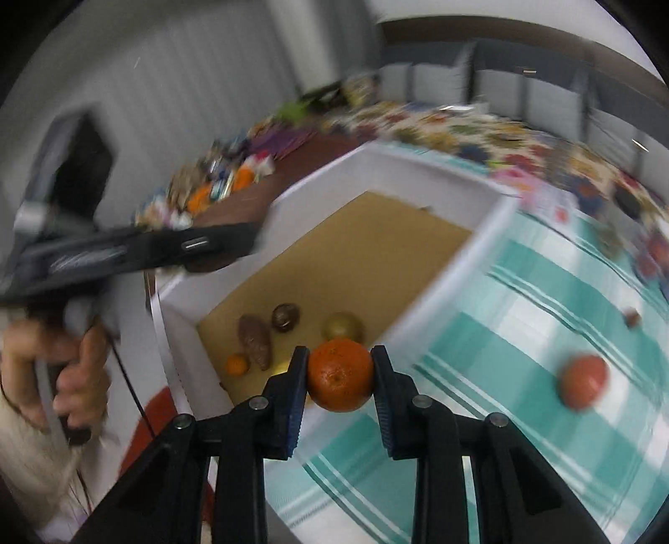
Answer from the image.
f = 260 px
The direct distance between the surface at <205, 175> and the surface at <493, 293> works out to 128.9 centimeters.
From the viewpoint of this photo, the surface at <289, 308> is 35.9 centimeters away.
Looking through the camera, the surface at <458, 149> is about 72.9 centimeters away.
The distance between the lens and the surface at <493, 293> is 30.6 centimeters.
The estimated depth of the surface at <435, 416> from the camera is 6.8 centimeters.
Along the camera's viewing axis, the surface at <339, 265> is 40.3 centimeters out.
